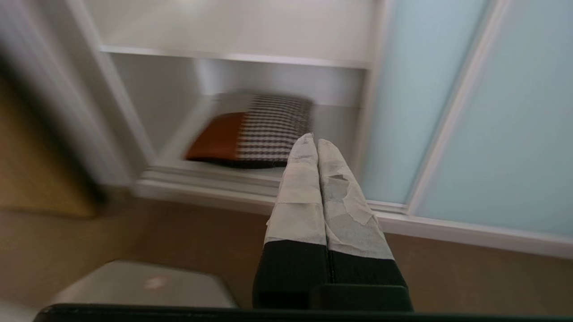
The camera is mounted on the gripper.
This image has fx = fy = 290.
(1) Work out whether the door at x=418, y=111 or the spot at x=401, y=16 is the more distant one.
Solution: Looks like the door at x=418, y=111.
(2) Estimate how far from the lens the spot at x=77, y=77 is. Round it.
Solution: Roughly 0.76 metres.
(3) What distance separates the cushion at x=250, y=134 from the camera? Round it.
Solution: It's 1.03 metres away.
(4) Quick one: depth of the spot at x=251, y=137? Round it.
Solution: It's about 1.02 metres away.
